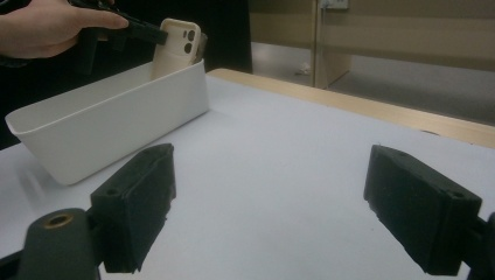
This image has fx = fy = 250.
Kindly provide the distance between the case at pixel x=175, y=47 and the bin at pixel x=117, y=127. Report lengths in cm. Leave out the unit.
18
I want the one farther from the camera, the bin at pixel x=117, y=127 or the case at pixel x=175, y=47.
case
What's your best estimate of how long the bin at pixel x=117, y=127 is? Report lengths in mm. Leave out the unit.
252
